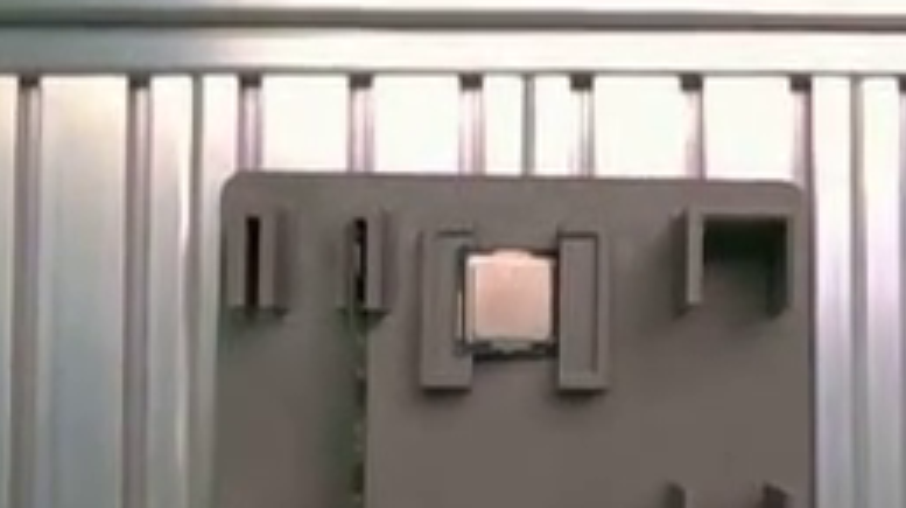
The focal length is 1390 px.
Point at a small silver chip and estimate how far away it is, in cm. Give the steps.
Position in the image: (505, 299)
Opposite edges: (508, 250), (508, 352)
Size in pixels = 352 - 250 = 102 px
Real size ≈ 3.5 cm
Distance from the camera = focal length * real size / size in pixels = 1390 * 3.5 / 102 = 47.7 cm
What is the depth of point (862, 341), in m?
0.50
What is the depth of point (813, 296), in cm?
49.8
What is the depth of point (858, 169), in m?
0.50
